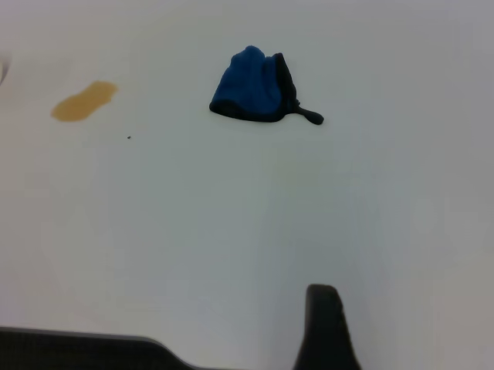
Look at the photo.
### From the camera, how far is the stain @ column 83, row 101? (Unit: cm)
approximately 63.3 cm

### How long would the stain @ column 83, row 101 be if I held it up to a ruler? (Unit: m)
approximately 0.090 m

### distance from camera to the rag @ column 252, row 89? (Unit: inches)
approximately 24.5 in

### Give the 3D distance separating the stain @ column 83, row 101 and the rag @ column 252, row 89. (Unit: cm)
approximately 22.6 cm

